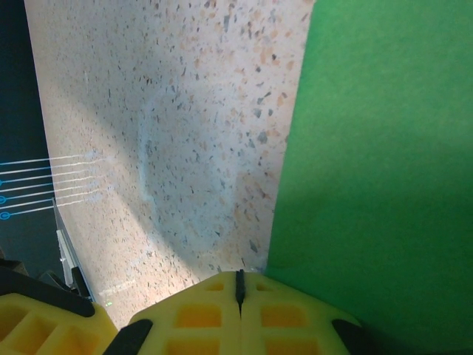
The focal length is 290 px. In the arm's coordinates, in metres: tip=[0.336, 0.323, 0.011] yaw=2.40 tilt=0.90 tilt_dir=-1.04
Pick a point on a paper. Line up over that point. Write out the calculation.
Paper: at (377, 163)
Going straight down, the gripper lands at: (252, 283)
Gap right in the image ≈ 0.039 m
Gap up in the image ≈ 0.045 m
Image right, in the arm's axes = (cos(yaw), sin(yaw)) = (cos(2.40), sin(2.40)) = (-0.737, 0.675)
Image up, in the arm's axes = (-sin(yaw), cos(yaw)) = (-0.675, -0.737)
Move = gap right × image right + gap up × image up = 0.039 × (-0.737, 0.675) + 0.045 × (-0.675, -0.737) = (-0.059, -0.007) m
Target = tip + move = (0.336, 0.323) + (-0.059, -0.007) = (0.277, 0.316) m
Distance to move = √((-0.059)² + (-0.007)²) = 0.059 m
Lined up before the move (within 0.02 m)? 0.059 ≥ 0.02, so no
